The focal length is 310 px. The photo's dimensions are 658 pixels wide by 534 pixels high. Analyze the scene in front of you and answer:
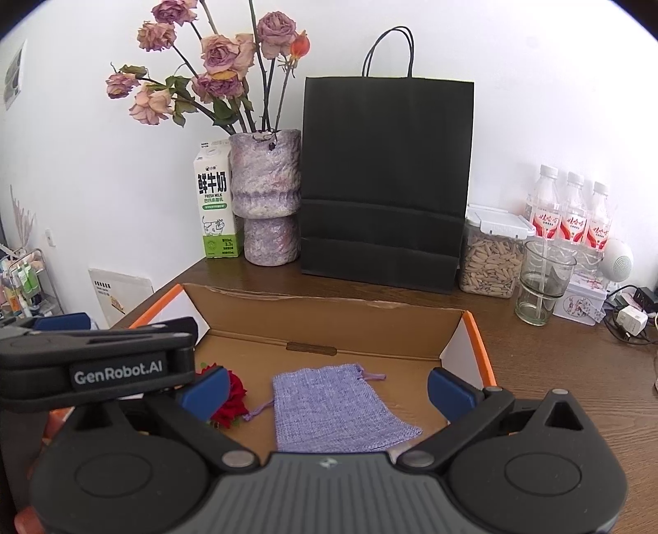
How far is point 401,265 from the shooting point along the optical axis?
46.9 centimetres

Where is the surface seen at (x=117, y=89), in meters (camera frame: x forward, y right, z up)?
(0.352, -0.381, 0.373)

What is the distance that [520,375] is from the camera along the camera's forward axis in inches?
11.89

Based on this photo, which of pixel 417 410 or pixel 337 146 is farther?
pixel 337 146

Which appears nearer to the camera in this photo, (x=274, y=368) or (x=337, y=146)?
(x=274, y=368)

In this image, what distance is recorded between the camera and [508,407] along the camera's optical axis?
74 millimetres

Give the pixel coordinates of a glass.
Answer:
(543, 284)

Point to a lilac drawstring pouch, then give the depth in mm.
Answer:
(333, 405), 265 mm

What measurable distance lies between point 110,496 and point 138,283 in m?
1.028

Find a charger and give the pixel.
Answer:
[629, 321]

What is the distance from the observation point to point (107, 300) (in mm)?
990

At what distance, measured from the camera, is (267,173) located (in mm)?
454

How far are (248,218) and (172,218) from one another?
13.86 inches

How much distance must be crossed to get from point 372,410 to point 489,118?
0.490m

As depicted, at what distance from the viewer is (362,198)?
1.453 feet

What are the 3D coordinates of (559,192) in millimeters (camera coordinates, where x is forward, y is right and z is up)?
(394, 395, 181)

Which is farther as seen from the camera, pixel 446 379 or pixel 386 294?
pixel 386 294

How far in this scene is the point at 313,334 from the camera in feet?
1.127

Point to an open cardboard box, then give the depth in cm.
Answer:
(329, 312), 32.6 cm

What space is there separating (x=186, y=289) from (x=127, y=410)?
296 millimetres

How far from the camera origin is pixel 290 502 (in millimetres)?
43
